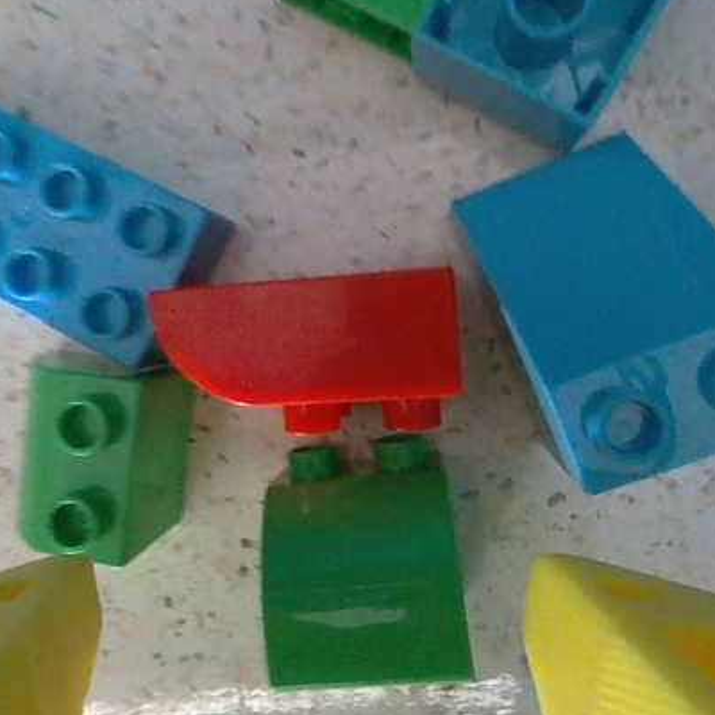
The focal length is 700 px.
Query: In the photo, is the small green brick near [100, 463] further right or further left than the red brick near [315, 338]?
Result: Left
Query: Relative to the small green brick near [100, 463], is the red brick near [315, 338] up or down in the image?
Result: Up
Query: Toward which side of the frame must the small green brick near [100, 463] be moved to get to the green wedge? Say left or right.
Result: Right
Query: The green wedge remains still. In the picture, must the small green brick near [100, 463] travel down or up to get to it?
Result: Down
